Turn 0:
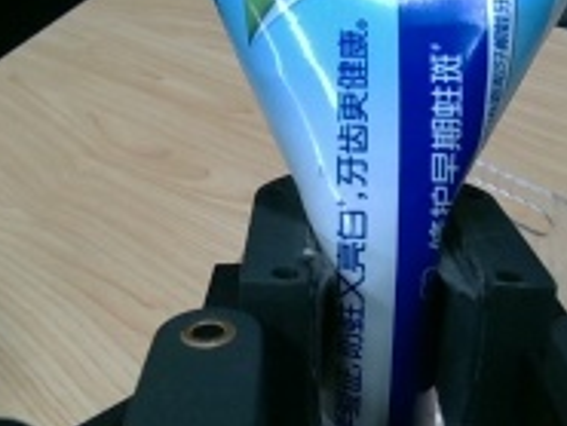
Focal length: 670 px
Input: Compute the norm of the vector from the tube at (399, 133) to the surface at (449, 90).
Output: 8 mm
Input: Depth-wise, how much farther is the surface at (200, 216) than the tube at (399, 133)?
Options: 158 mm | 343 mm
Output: 343 mm
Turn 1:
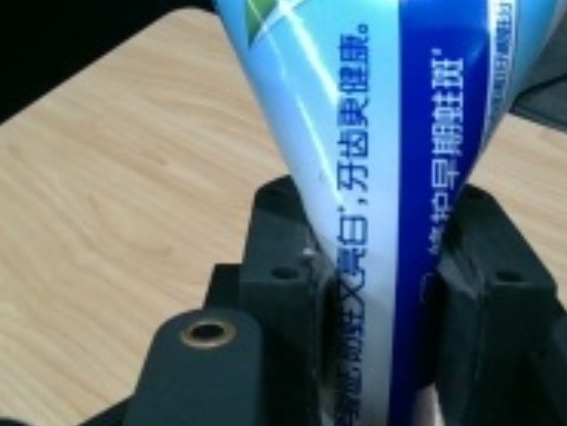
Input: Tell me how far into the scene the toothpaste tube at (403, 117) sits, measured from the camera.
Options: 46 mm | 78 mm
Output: 78 mm
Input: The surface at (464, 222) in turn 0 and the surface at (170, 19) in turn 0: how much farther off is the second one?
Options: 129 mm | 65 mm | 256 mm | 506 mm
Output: 506 mm
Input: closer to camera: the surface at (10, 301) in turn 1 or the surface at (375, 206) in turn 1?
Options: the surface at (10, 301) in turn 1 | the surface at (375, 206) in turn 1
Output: the surface at (375, 206) in turn 1
